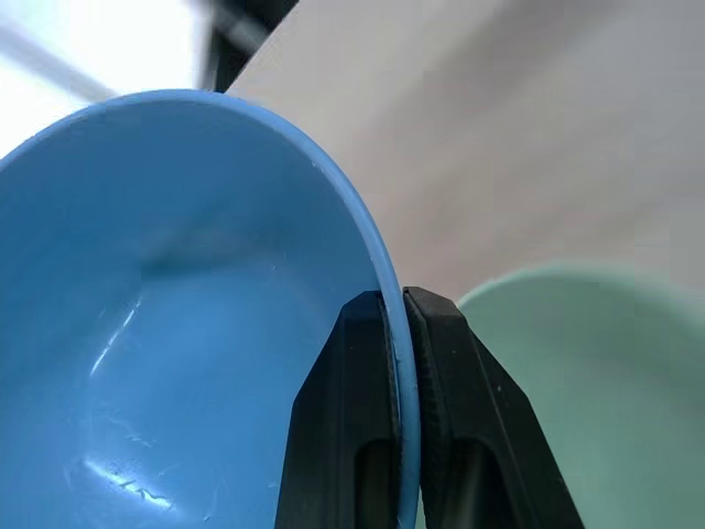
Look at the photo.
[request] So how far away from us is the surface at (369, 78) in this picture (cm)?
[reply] 35.6
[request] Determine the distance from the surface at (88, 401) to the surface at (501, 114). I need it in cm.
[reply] 24.8
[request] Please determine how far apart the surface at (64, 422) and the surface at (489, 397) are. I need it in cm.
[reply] 13.8
